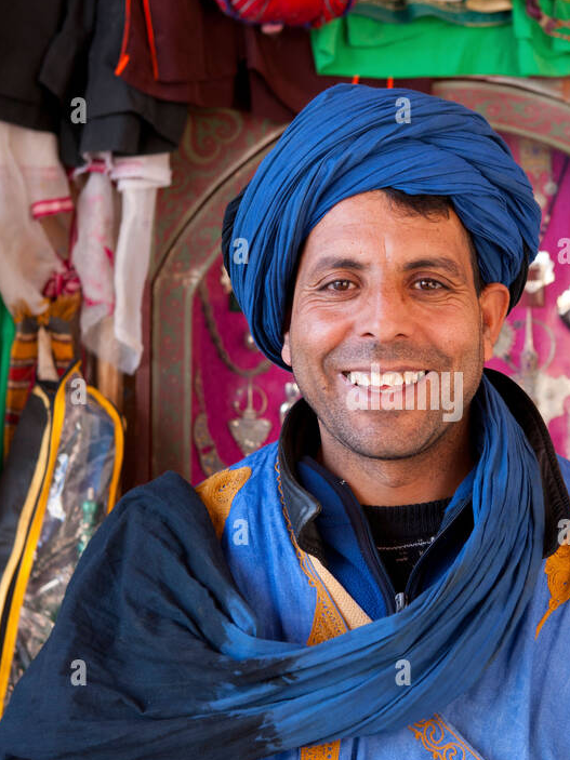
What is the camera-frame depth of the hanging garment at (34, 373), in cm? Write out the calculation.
Opposite edges: (77, 288), (5, 452)
Real size across the view: about 35.9 cm
Apparent size = sqrt((77 - 5)^2 + (452 - 288)^2) = 179 px
Focal length: about 1220 px
Distance = focal length * real size / apparent size = 1220 * 35.9 / 179 = 244.7 cm
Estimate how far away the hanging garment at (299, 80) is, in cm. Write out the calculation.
Opposite edges: (247, 76), (432, 82)
Real size across the view: about 38.6 cm
Apparent size = sqrt((432 - 247)^2 + (82 - 76)^2) = 185 px
Distance = focal length * real size / apparent size = 1220 * 38.6 / 185 = 254.6 cm
